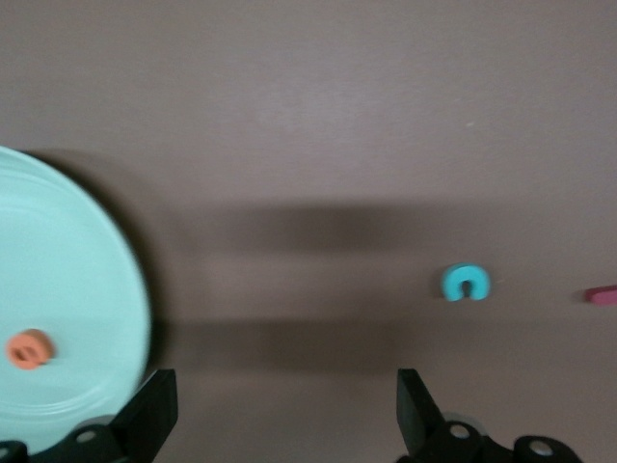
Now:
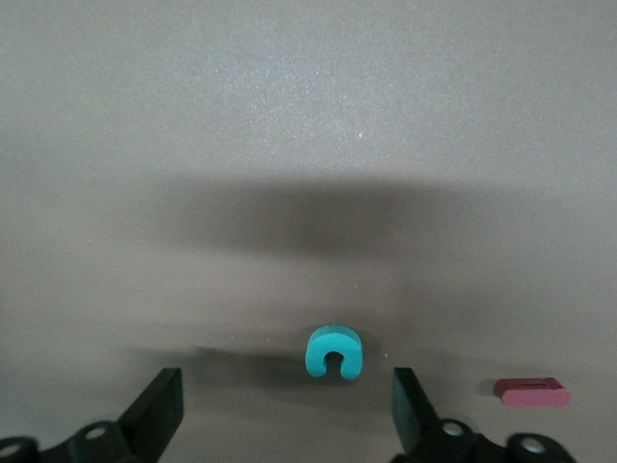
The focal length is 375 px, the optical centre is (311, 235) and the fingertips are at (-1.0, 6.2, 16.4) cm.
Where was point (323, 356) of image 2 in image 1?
[458, 285]
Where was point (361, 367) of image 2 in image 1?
[488, 290]
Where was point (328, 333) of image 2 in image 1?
[460, 267]
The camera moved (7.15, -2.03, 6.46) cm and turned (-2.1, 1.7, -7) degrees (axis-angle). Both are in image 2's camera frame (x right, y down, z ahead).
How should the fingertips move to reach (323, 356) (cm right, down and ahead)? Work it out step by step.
In image 1: (458, 285)
Lens distortion: small
Corrected for the turn = (458, 285) rotated by (2.1, -1.7, 7) degrees = (438, 287)
Disparity in x = 438 - 323 = 115 px
Pixels from centre = 438 - 311 = 127 px
Depth = (focal length * move right - pixels from centre * move ahead) / disparity = (375 * 7.15 - 127 * 6.46) / 115 = (2681.25 - 820.42) / 115 = 1860.83 / 115 = 16.2 cm
Right of the camera = (x - centre x) * depth / focal length = (323 - 311) * 16.2 / 375 = 0.5 cm
Down from the camera = (y - centre y) * depth / focal length = (356 - 235) * 16.2 / 375 = 5.2 cm
Offset = (right, down, depth) - fingertips = (0.5, 5.2, 16.2) - (-1.0, 6.2, 16.4) = (1.5, -1.0, -0.2) cm
Would closing now pinch that exact spot? yes
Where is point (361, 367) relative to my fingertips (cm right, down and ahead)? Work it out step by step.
In image 1: (488, 290)
Lens distortion: small
Corrected for the turn = (488, 290) rotated by (2.1, -1.7, 7) degrees = (467, 295)
Disparity in x = 467 - 361 = 106 px
Pixels from centre = 467 - 311 = 156 px
Depth = (focal length * move right - pixels from centre * move ahead) / disparity = (375 * 7.15 - 156 * 6.46) / 106 = (2681.25 - 1007.76) / 106 = 1673.49 / 106 = 15.8 cm
Right of the camera = (x - centre x) * depth / focal length = (361 - 311) * 15.8 / 375 = 2.1 cm
Down from the camera = (y - centre y) * depth / focal length = (367 - 235) * 15.8 / 375 = 5.6 cm
Offset = (right, down, depth) - fingertips = (2.1, 5.6, 15.8) - (-1.0, 6.2, 16.4) = (3.1, -0.6, -0.6) cm
Would closing now pinch that exact spot? maybe
